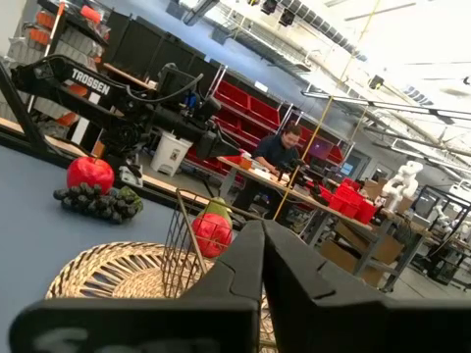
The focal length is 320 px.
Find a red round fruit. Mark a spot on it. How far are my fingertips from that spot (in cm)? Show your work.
Where the fingertips would meet: pixel (258, 232), depth ≈ 10.9 cm
Red round fruit: pixel (88, 171), depth ≈ 55.0 cm
Ahead = object depth − fingertip depth = 55.0 − 10.9 = 44.1 cm
Right of the fingertips ≈ -25.2 cm
Down from the fingertips ≈ -3.2 cm
Straight-line distance = √(ahead² + right² + down²) = √(44.1² + (-25.2)² + (-3.2)²) = 50.9 cm
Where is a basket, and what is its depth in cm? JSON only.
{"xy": [126, 269], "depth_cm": 43.2}
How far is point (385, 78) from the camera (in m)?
4.935
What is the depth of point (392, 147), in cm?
537.3
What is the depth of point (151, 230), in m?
0.587
